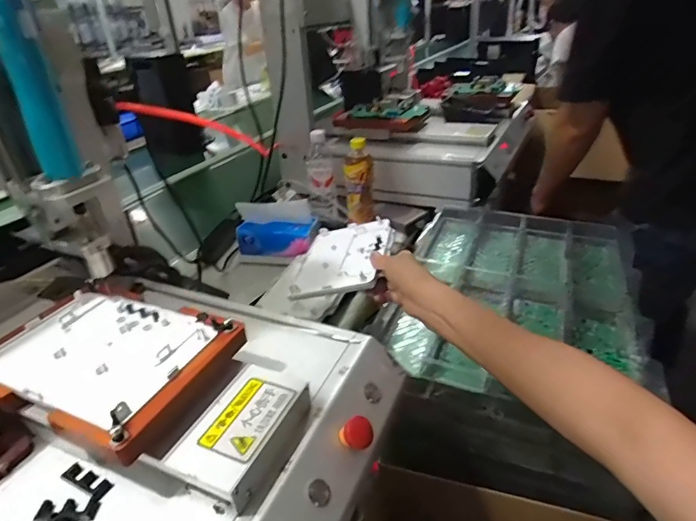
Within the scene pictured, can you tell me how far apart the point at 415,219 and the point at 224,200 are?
1093 mm

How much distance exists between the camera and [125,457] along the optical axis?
1.118ft

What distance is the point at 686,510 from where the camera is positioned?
31.2cm

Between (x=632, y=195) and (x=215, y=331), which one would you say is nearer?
(x=215, y=331)

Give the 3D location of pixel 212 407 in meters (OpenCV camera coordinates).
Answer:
(-0.121, 0.132, 0.407)

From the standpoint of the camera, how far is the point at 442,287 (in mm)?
510

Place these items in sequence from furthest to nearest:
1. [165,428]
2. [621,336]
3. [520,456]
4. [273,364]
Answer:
[621,336] → [520,456] → [273,364] → [165,428]

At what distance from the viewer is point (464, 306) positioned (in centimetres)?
49.0

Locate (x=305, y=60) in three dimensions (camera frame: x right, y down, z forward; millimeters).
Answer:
(-96, -449, 1020)

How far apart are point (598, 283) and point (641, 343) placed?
0.172 m

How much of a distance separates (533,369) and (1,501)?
466mm

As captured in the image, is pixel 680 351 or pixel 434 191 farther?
pixel 680 351

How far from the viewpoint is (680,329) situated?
4.901ft

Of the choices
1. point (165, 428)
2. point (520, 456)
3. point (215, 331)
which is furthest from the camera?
point (520, 456)

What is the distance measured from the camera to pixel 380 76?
1.267m

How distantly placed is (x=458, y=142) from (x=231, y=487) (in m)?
0.933

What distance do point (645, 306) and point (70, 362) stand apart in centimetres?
162.0

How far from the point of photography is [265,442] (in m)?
0.374

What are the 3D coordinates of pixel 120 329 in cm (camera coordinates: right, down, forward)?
(-22.6, 6.9, 45.1)

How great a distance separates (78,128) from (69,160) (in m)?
0.186

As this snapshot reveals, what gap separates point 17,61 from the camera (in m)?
0.361

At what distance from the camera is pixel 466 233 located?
94.6 centimetres
